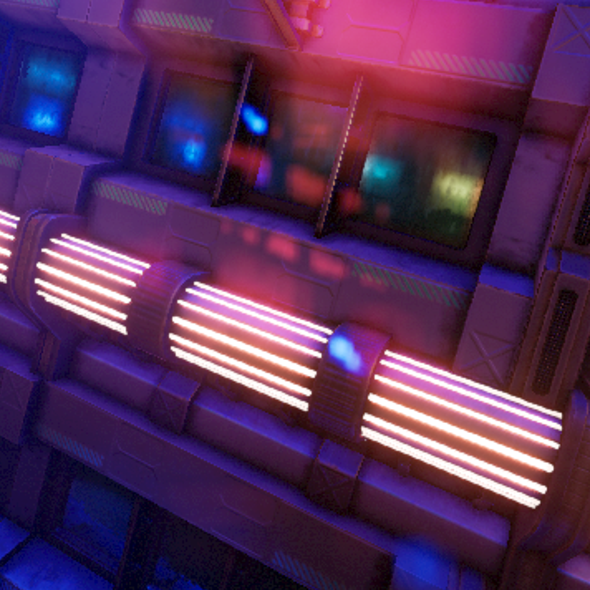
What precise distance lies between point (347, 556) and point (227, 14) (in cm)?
518

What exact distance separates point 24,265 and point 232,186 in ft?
7.42

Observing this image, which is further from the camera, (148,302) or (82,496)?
(82,496)

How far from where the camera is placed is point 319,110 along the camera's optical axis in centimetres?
544

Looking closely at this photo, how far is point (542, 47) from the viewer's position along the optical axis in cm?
401

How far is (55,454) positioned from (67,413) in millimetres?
1122

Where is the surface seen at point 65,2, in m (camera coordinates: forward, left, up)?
(5.45, 2.54, 3.25)

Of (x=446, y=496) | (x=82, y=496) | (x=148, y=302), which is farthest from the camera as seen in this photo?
(x=82, y=496)

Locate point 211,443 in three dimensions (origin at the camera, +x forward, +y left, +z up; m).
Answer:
(5.79, 0.87, -1.48)

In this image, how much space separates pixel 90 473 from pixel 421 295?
4834 millimetres

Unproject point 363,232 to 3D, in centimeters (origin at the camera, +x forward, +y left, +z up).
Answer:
(523, -68, 65)

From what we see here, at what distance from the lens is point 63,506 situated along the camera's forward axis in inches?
279

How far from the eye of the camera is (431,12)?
14.0 feet

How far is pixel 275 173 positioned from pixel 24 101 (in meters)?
3.86

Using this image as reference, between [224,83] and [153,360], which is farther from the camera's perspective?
[153,360]

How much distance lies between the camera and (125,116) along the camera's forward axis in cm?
596

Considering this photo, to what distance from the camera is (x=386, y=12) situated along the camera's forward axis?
4.40 m

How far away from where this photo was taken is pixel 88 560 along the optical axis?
683cm

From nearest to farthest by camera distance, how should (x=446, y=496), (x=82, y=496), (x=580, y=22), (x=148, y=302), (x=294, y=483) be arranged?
(x=580, y=22), (x=148, y=302), (x=446, y=496), (x=294, y=483), (x=82, y=496)

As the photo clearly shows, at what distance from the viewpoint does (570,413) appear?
147 inches

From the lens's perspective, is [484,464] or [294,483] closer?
[484,464]

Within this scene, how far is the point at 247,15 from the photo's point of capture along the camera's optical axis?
486 centimetres

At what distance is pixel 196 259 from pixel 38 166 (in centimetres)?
220
